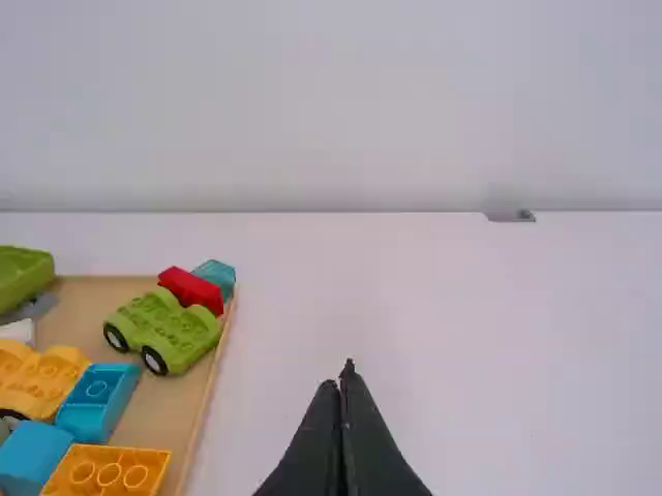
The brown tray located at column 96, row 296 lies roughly 39.9 centimetres from the fingertips.
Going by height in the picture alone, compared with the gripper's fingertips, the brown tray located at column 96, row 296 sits higher.
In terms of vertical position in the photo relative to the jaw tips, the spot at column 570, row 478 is further down.
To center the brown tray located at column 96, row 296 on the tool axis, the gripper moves 24.8 centimetres left and 14.7 centimetres down.
